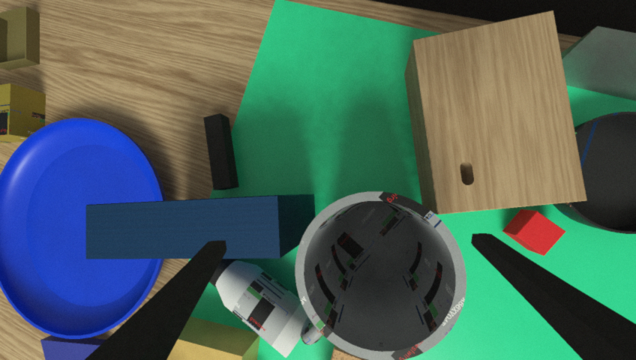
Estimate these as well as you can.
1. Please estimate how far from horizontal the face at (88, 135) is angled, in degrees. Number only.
26
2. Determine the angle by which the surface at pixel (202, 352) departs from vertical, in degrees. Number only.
90
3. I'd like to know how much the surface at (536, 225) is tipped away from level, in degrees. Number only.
0
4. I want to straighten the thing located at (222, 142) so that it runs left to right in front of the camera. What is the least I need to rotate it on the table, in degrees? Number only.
80
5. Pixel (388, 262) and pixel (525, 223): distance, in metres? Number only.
0.11
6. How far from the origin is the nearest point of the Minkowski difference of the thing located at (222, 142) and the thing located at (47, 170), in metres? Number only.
0.05
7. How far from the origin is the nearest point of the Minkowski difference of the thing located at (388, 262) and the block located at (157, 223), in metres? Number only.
0.01
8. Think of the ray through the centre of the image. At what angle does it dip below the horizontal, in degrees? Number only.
78
